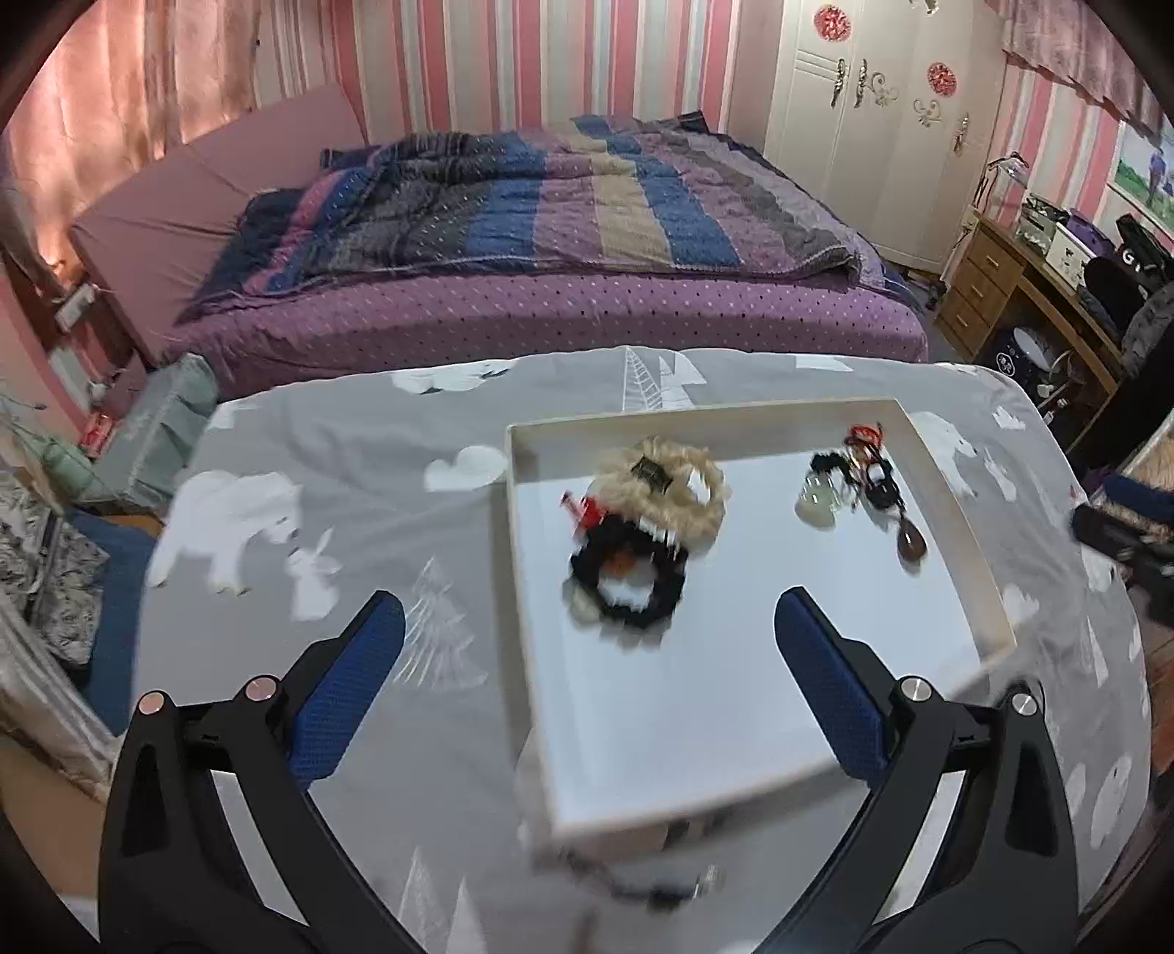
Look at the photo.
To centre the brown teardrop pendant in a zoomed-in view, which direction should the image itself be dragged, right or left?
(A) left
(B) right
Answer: (A)
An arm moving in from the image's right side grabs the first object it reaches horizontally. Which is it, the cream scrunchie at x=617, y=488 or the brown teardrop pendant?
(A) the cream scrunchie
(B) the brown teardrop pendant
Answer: (B)
